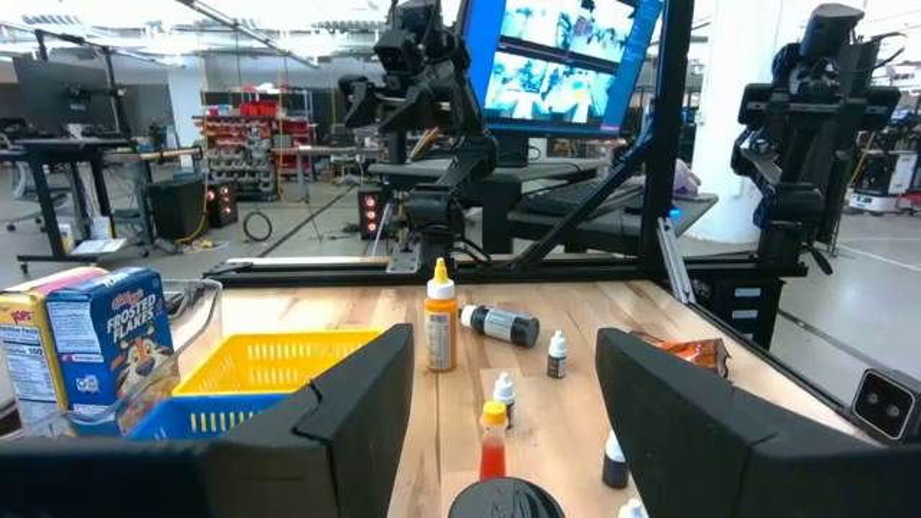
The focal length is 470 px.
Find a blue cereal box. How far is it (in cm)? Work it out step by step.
Pixel: (107, 311)
Opposite edges: (99, 278), (126, 393)
Apparent size = √((126 − 99)² + (393 − 278)²) = 118 px
True size ≈ 7.2 cm
Distance = focal length × true size / apparent size = 470 × 7.2 / 118 = 28.7 cm
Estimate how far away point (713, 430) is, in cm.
6.5
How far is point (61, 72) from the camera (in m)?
2.817
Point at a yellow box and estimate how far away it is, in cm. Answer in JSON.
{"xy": [26, 338], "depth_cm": 25.9}
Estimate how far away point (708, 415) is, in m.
0.066
